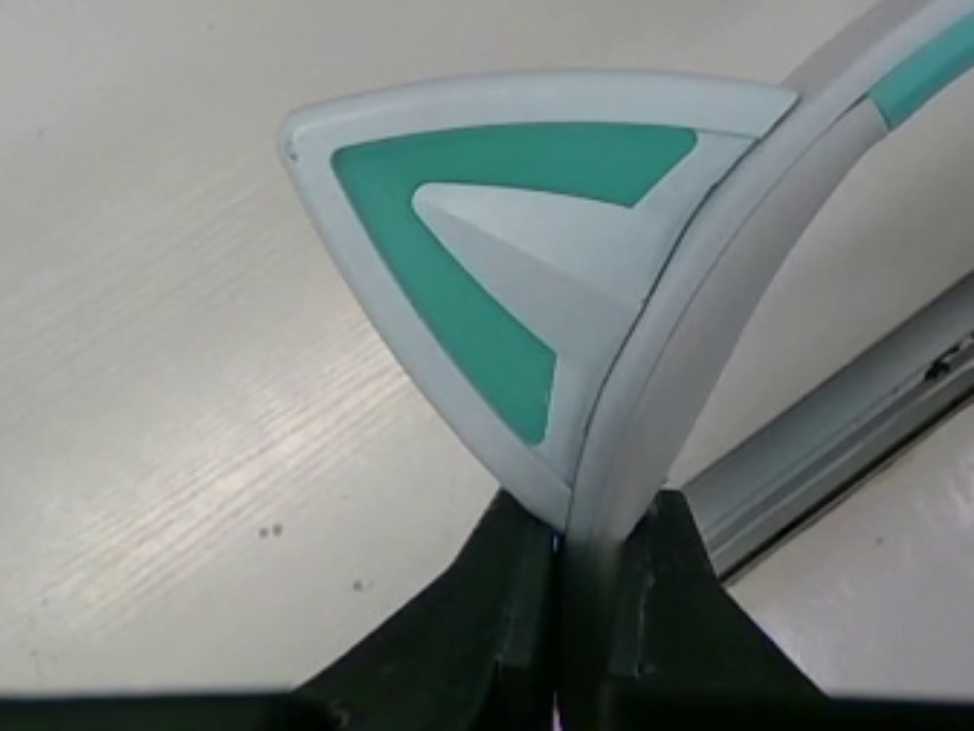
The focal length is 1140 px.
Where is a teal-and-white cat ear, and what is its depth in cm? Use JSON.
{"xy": [502, 219], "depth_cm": 11.6}
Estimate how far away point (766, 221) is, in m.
0.115
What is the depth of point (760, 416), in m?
0.467
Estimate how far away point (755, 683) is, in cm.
8.3
